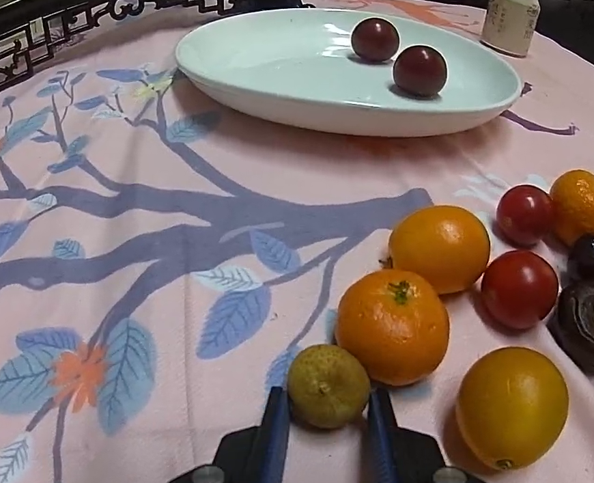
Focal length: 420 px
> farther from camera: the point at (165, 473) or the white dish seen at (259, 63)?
the white dish seen at (259, 63)
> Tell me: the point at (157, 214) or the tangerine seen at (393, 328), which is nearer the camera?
the tangerine seen at (393, 328)
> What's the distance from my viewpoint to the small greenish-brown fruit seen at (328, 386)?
~11.3 cm
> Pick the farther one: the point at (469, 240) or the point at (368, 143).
the point at (368, 143)
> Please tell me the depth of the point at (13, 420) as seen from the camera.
~11.5 cm
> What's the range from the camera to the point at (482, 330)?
~14.9 cm
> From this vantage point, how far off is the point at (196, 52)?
~28.8 cm
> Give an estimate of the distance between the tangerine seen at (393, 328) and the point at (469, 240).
~5.5 cm
